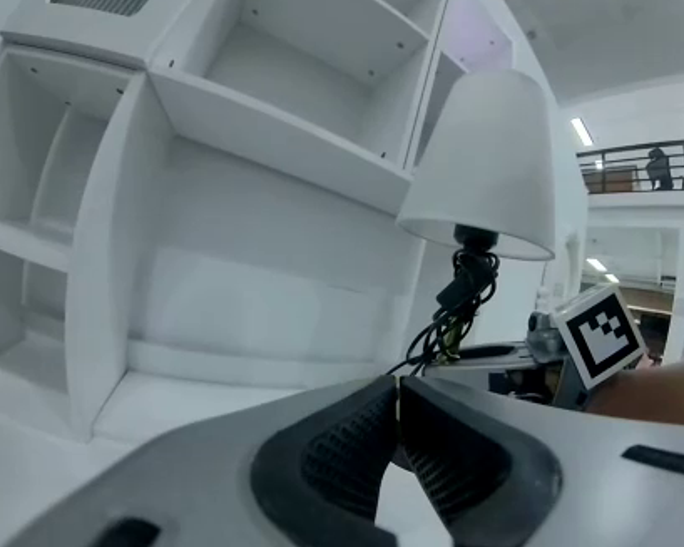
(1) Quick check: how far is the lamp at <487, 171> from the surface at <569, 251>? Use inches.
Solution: 69.1 in
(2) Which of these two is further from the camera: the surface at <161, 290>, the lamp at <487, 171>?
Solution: the surface at <161, 290>
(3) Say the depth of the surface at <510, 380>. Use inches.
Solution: 6.8 in
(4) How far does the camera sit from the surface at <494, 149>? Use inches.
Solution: 6.5 in
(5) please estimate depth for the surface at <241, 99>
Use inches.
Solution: 11.1 in
